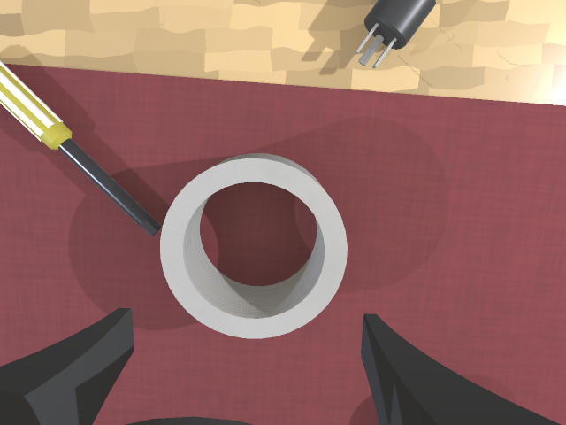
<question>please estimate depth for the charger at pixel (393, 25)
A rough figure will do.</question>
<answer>About 8 in.</answer>
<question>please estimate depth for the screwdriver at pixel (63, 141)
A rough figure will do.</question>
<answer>About 10 in.</answer>
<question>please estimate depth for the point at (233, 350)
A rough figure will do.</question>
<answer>About 11 in.</answer>
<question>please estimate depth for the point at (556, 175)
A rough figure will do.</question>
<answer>About 10 in.</answer>
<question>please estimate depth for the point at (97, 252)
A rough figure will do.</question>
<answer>About 11 in.</answer>
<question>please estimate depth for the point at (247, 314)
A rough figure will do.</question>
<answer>About 9 in.</answer>
